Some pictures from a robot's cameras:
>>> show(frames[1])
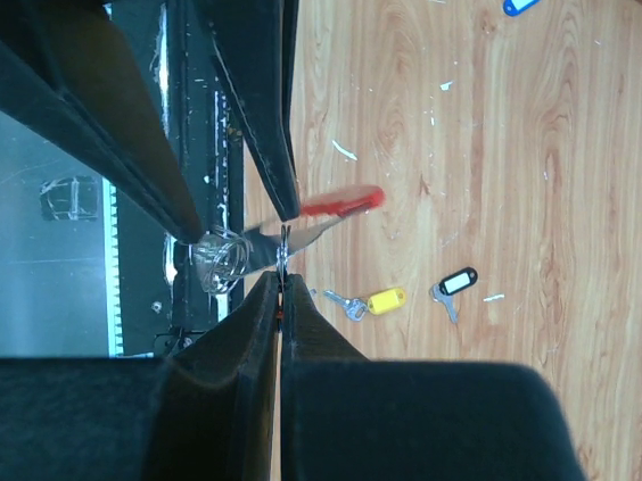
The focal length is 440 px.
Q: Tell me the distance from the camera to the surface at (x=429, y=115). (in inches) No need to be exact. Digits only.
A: 20
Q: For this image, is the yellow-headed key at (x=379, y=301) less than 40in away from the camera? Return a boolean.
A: true
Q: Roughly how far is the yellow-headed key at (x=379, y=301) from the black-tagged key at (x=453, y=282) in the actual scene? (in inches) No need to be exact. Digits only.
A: 4
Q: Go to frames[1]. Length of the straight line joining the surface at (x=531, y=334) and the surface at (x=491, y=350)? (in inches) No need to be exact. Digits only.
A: 2
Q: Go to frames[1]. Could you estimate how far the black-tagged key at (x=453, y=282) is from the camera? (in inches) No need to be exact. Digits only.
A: 20
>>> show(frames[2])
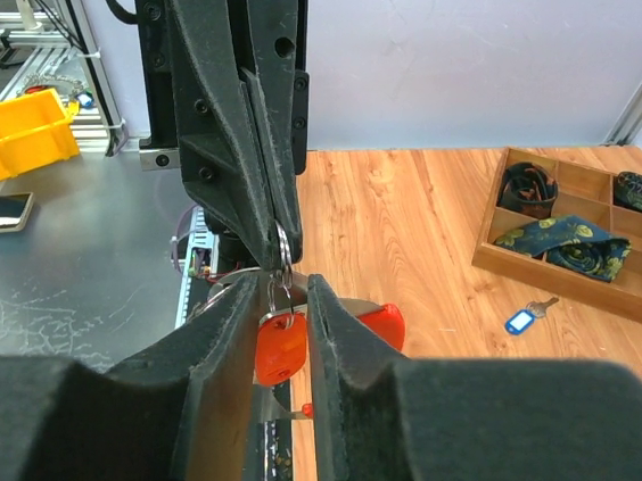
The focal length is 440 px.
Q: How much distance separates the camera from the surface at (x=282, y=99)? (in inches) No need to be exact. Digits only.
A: 6
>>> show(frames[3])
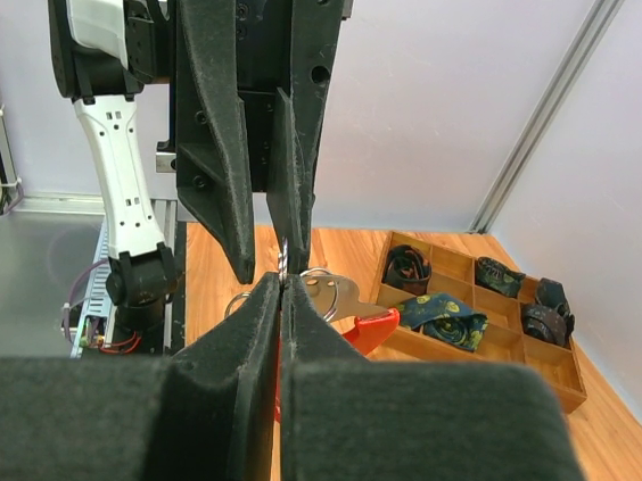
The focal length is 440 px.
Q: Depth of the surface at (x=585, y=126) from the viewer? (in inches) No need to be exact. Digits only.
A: 34
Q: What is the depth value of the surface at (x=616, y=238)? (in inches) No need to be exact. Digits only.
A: 31
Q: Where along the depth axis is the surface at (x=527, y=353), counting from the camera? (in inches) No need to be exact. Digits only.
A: 30
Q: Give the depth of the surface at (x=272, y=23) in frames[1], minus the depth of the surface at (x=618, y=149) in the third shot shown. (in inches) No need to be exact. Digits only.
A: -28
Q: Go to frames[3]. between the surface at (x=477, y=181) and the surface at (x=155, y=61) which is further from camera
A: surface at (x=477, y=181)
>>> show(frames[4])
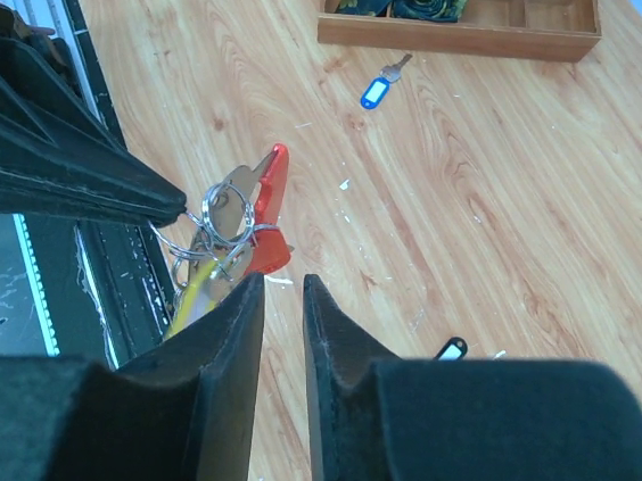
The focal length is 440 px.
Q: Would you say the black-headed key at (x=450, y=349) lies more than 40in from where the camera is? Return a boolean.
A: false
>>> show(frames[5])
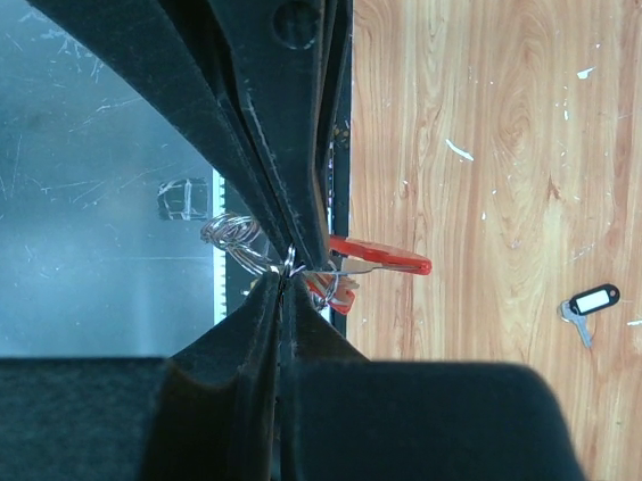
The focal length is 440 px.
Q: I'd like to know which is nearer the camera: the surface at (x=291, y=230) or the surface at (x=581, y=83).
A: surface at (x=291, y=230)
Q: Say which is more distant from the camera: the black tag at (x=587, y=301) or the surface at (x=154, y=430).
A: black tag at (x=587, y=301)
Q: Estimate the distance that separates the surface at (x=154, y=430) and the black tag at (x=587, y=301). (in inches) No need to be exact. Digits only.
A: 20
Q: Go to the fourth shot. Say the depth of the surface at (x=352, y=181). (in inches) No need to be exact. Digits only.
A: 21
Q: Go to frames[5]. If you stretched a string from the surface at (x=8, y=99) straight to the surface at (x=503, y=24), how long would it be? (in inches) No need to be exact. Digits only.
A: 22
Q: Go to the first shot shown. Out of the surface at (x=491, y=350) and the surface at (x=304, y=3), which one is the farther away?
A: surface at (x=491, y=350)
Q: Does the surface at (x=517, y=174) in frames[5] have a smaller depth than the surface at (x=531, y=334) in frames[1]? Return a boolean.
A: true
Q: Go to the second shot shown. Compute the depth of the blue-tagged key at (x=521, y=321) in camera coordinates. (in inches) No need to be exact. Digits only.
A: 24
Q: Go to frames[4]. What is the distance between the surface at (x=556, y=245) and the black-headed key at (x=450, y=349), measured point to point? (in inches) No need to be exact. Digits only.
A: 7
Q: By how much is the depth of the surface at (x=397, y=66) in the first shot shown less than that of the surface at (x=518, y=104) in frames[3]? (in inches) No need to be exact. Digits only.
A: 17
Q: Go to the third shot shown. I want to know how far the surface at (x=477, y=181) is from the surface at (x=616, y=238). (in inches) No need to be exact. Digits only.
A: 12
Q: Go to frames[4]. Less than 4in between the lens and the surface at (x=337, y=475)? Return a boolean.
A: true
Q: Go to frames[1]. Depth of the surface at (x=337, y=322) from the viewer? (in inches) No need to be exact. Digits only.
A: 20
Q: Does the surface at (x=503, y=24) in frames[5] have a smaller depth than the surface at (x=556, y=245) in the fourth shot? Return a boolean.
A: true
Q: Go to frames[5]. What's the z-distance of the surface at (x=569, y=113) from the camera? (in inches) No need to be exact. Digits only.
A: 17
